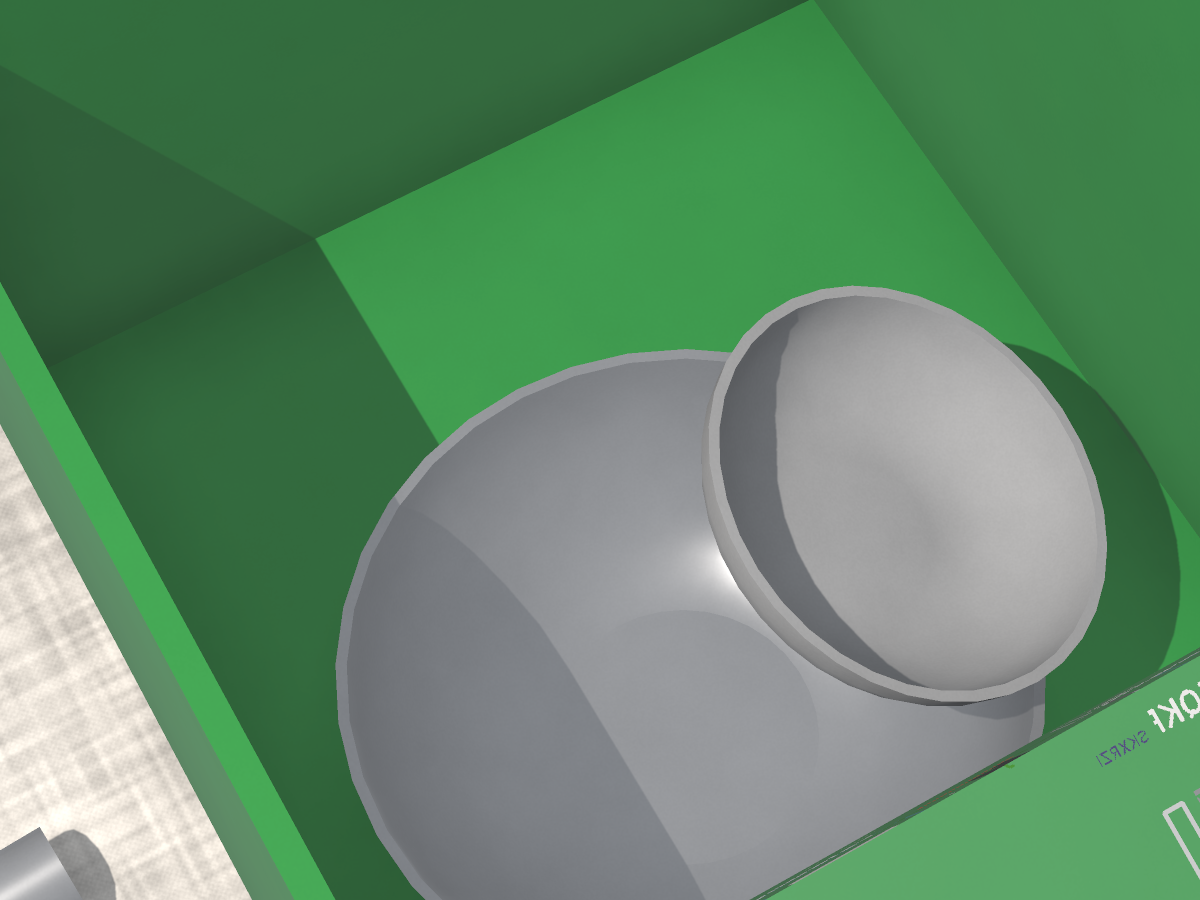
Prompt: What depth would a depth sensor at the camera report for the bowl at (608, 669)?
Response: It's about 81.2 cm away.

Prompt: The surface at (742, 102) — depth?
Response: About 89.9 cm.

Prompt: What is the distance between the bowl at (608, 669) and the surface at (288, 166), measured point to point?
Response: Best guess: 17.6 cm.

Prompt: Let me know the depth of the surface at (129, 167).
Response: I'd say 79.1 cm.

